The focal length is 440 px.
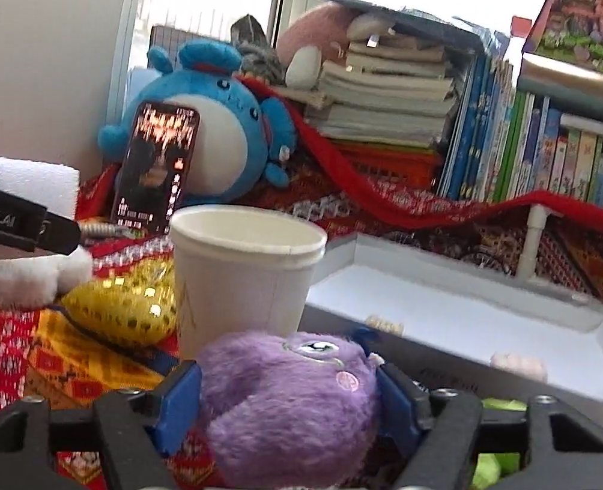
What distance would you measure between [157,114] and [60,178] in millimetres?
339

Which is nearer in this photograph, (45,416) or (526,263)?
(45,416)

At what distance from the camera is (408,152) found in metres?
0.577

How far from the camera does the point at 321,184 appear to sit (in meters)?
0.643

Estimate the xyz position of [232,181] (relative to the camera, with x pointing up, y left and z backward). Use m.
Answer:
(0.086, 0.092, -0.591)

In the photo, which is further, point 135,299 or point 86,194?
point 86,194

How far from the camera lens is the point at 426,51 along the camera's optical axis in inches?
22.83

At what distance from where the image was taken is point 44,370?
21.5 cm

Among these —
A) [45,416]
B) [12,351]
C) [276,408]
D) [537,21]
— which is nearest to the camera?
[45,416]

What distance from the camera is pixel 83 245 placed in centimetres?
42.3

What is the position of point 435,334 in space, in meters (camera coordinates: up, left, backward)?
(-0.072, -0.109, -0.348)

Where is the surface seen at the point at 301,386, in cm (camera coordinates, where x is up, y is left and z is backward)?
(-4.0, 0.0, -12.3)

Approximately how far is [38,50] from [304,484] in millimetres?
540

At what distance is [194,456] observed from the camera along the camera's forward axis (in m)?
0.180

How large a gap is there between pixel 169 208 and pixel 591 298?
537 millimetres

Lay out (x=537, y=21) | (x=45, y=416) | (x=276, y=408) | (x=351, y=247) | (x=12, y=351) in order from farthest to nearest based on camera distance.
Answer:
1. (x=537, y=21)
2. (x=351, y=247)
3. (x=12, y=351)
4. (x=276, y=408)
5. (x=45, y=416)

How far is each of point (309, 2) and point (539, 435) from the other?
0.985 m

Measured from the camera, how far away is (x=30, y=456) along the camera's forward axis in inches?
2.35

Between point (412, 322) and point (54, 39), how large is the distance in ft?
1.679

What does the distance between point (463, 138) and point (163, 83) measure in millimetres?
407

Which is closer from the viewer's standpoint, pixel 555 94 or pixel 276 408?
pixel 276 408

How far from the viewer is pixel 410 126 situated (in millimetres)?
572

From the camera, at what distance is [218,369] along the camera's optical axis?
0.136 meters
